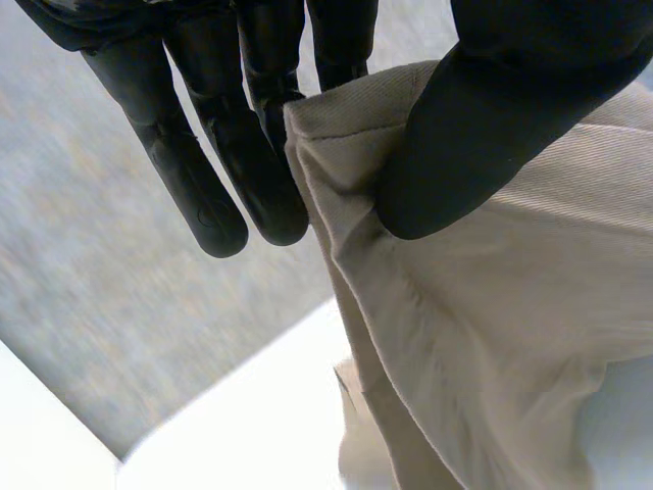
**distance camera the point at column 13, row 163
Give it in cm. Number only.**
60.1

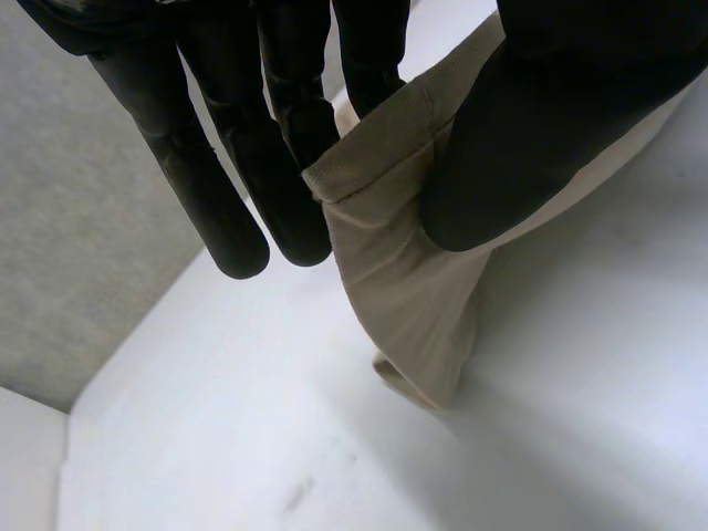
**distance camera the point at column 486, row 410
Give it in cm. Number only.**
28.2

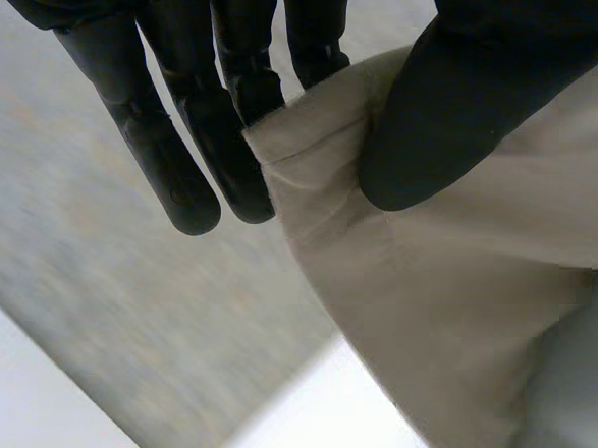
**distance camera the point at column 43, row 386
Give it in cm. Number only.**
54.7

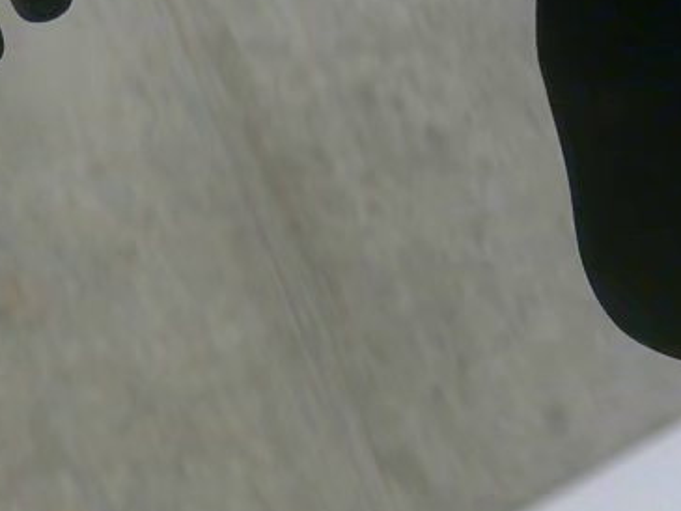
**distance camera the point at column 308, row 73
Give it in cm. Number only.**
74.1

